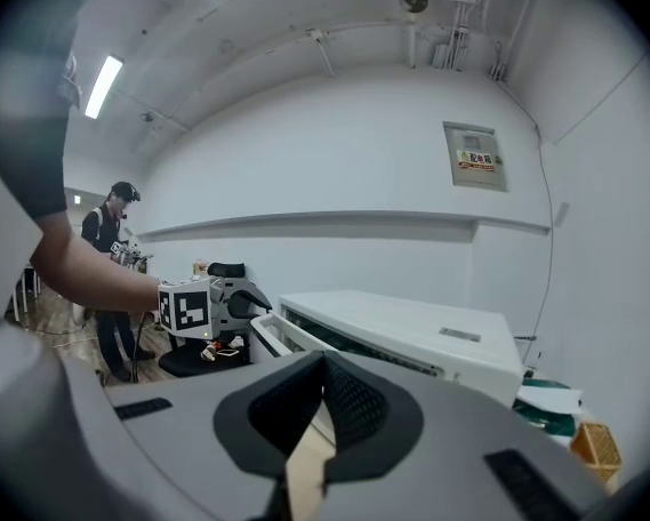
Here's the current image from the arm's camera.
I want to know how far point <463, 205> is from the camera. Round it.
Around 36 in.
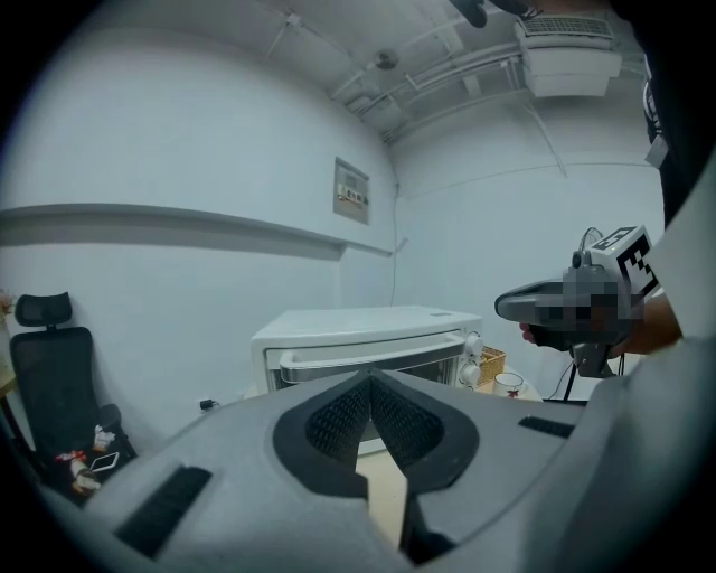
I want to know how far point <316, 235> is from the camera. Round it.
Around 48 in.
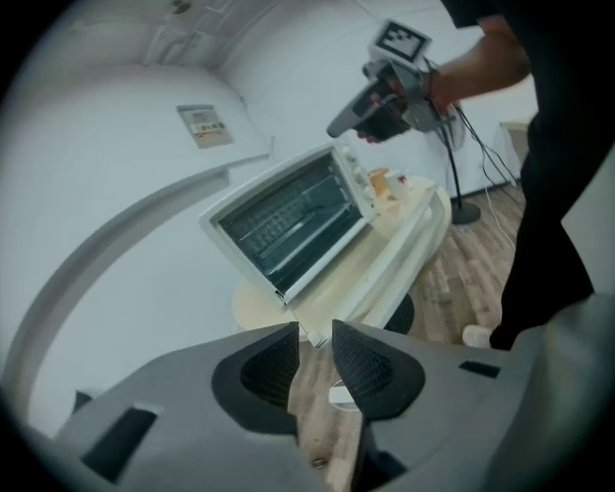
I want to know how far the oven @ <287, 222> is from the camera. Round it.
Around 22 in.
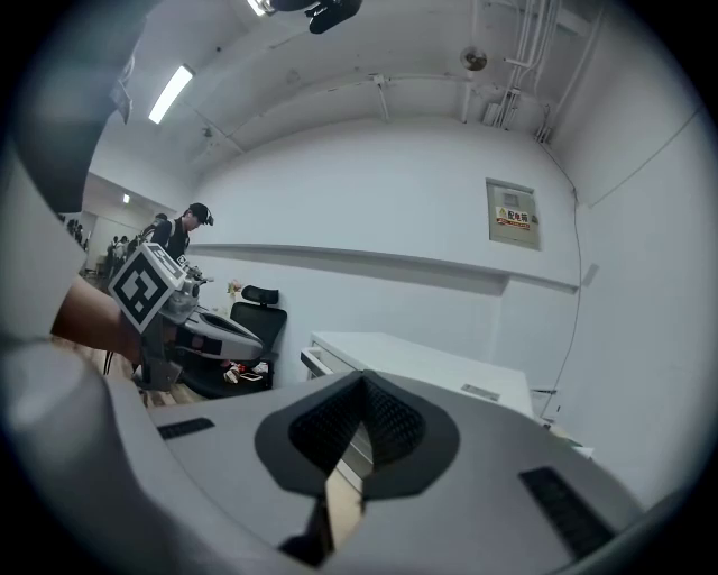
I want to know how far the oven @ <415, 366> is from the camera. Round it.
Around 10 in.
